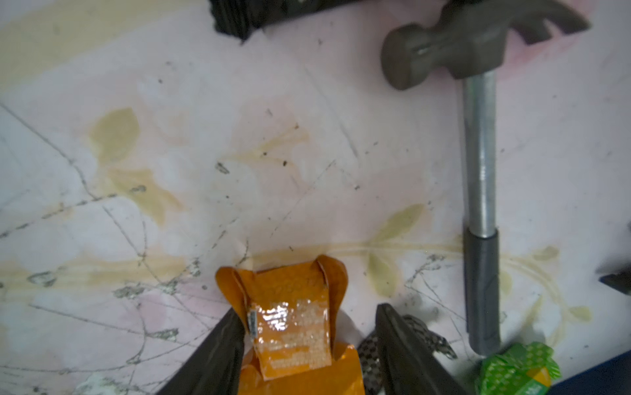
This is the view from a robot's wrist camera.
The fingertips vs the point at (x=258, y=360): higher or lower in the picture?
The fingertips are higher in the picture.
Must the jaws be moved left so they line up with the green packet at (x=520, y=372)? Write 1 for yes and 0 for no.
0
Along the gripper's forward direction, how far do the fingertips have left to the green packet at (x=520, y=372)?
Looks like 1.4 cm.
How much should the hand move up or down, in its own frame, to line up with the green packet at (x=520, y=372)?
Go 6.9 cm down.
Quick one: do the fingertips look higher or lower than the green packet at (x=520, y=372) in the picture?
In the picture, the fingertips appear higher than the green packet at (x=520, y=372).
